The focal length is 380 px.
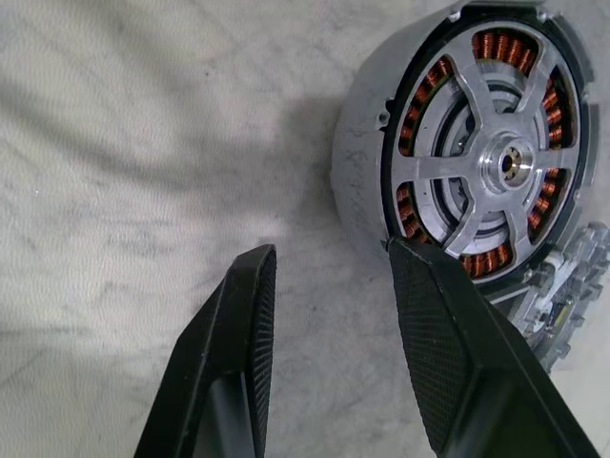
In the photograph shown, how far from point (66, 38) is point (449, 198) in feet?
0.390

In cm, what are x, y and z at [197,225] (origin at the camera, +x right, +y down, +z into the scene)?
(-3.3, -0.1, 12.2)

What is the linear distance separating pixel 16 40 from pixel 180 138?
0.045 metres

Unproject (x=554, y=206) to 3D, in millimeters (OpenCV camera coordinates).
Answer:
(100, -9, 147)

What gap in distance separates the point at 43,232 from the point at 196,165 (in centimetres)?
4.7

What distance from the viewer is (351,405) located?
6.47 inches

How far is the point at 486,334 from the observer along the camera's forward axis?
0.204ft

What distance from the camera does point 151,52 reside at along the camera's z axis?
10.7cm

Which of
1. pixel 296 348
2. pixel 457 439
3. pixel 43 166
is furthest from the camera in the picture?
pixel 296 348

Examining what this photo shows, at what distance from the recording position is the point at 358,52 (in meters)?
0.135

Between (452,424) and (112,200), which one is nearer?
(452,424)

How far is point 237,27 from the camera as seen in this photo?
11.7 cm

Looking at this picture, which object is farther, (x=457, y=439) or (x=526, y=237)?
(x=526, y=237)

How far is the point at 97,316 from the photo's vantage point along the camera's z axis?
11.3cm

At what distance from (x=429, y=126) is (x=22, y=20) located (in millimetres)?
112

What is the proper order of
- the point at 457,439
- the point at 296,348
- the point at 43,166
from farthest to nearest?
the point at 296,348
the point at 43,166
the point at 457,439

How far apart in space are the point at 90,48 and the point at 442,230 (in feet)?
0.384

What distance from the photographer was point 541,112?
0.128m

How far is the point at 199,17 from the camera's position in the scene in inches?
4.38

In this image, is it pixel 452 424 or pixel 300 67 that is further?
pixel 300 67

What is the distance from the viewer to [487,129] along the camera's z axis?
116mm

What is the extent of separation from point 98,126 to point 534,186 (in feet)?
0.469

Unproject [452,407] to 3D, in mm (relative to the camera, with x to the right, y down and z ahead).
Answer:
(25, 30, 62)
